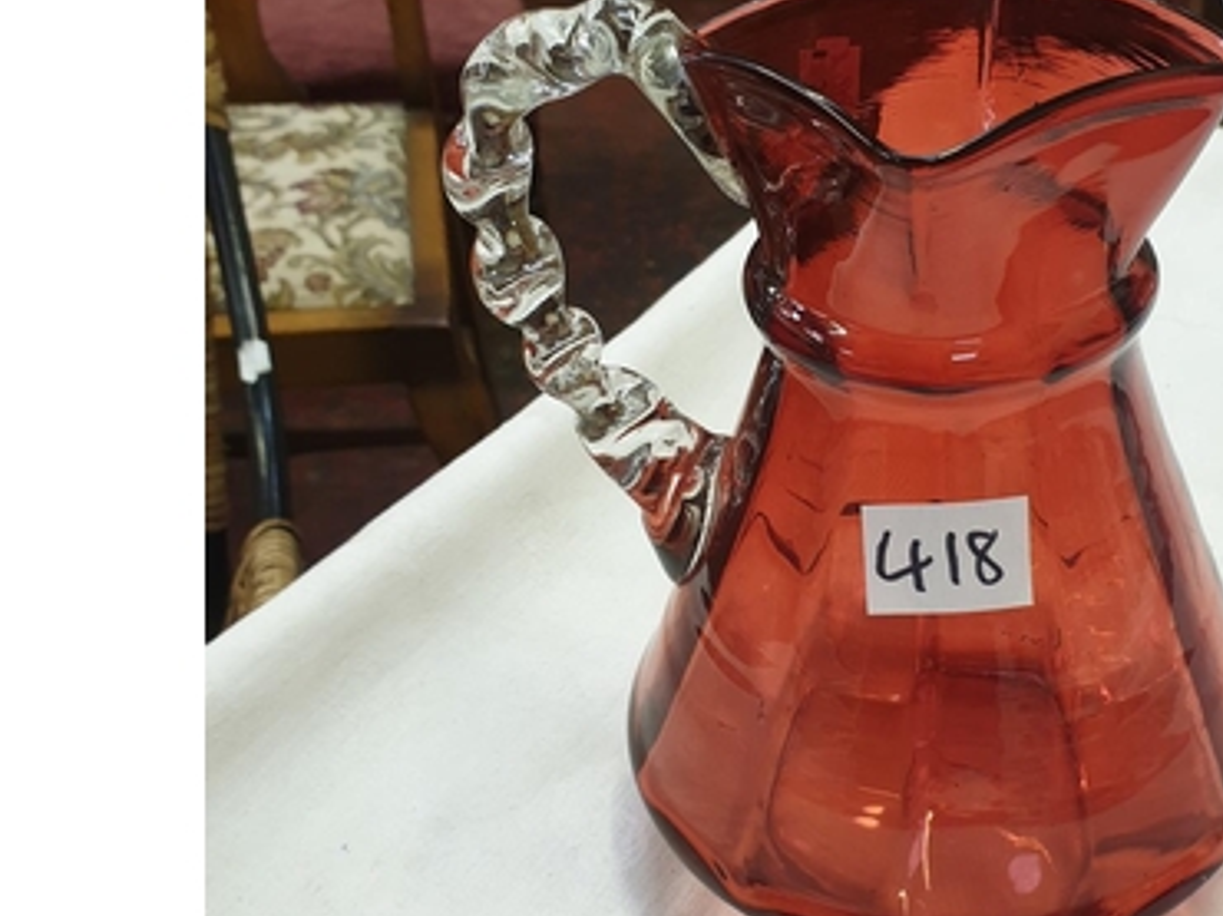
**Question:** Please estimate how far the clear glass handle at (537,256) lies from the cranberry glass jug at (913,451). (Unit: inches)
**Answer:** 3.5 inches or so.

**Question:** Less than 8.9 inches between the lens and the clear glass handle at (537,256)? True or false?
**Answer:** false

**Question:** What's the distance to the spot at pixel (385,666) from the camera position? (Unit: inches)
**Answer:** It's roughly 24.1 inches from the lens.

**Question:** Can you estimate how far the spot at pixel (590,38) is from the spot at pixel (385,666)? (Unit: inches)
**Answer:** Straight line: 7.0 inches.

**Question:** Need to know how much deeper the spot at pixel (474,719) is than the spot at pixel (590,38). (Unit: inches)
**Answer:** Looks like 3.6 inches.

